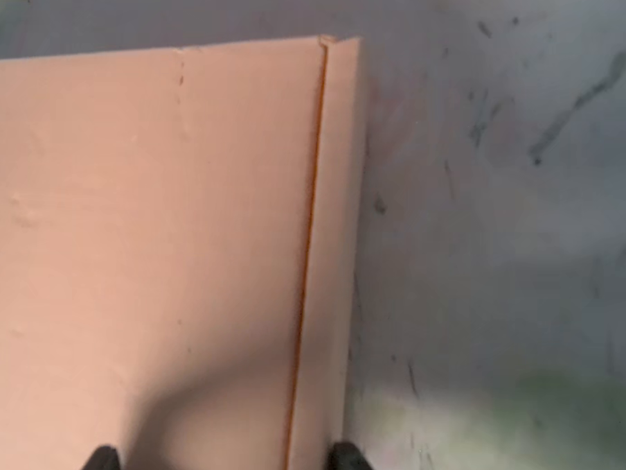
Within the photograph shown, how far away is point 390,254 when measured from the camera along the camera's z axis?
0.137 metres

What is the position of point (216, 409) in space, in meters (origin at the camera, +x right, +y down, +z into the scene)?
(-0.020, 0.032, 0.094)

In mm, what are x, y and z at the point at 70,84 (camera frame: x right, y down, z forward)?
(-60, -35, 106)

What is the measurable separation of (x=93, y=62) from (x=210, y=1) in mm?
59

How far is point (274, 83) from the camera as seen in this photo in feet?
0.312

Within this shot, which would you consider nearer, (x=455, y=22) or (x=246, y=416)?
(x=246, y=416)

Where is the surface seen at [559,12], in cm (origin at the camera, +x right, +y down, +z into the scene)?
(5.7, -5.1, 12.5)

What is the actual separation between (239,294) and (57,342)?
0.048 metres

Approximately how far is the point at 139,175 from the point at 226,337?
1.53 inches

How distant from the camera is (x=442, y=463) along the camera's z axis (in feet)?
0.445

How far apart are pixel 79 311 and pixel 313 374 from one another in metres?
0.055

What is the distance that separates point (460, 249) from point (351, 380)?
45mm

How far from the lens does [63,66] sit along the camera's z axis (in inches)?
4.21

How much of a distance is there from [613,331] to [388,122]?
0.224 feet

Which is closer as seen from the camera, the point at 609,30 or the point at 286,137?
the point at 286,137

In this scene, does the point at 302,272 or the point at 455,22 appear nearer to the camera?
the point at 302,272

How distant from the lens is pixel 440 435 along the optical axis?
0.136 meters

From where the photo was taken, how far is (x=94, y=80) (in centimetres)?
10.5

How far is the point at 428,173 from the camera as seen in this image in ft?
0.438

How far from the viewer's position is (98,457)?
0.085 m

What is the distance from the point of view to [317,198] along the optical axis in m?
0.092
